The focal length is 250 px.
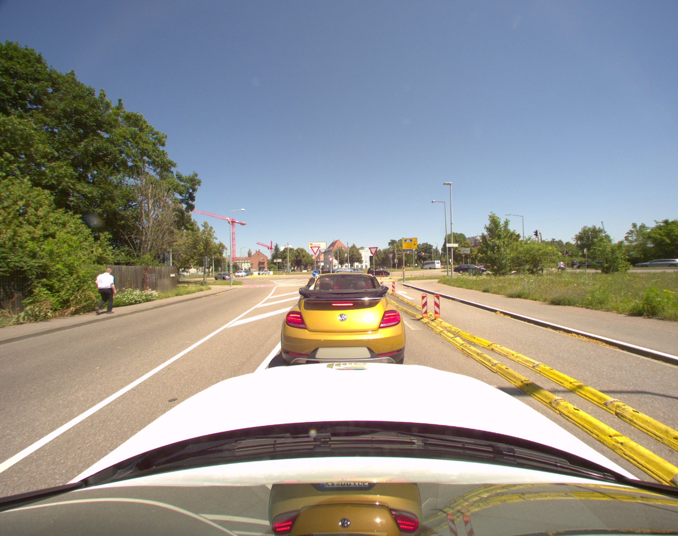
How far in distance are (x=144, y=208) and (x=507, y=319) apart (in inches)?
862

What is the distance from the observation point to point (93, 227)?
15.1 meters

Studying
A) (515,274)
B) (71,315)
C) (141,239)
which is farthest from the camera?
(515,274)

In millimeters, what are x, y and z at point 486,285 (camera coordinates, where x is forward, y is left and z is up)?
(13210, -7421, -970)

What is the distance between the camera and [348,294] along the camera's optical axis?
12.5ft

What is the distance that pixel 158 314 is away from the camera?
1011 cm

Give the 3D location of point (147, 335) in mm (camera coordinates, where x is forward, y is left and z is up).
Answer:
(6560, 5070, -1750)

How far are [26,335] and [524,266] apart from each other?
96.7ft

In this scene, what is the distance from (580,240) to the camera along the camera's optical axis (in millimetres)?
74358

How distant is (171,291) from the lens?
1738 centimetres

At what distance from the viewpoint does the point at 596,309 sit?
7298 mm

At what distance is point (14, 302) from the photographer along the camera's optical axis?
28.5ft

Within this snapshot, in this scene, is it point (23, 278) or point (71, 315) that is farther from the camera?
point (71, 315)

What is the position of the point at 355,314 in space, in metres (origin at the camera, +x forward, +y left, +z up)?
(3.43, -0.16, -0.64)

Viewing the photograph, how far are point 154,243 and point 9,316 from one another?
9.30 m

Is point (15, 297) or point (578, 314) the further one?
point (15, 297)

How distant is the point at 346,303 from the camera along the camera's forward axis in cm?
358

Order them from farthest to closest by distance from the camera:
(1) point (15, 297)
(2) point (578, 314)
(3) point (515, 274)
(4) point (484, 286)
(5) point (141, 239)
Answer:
(3) point (515, 274)
(5) point (141, 239)
(4) point (484, 286)
(1) point (15, 297)
(2) point (578, 314)

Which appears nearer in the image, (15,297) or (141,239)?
(15,297)

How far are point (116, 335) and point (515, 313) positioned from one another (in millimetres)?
11131

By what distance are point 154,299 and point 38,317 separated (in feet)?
18.9

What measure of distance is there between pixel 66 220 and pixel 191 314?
9.02 metres

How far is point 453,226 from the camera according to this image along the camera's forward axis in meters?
20.8
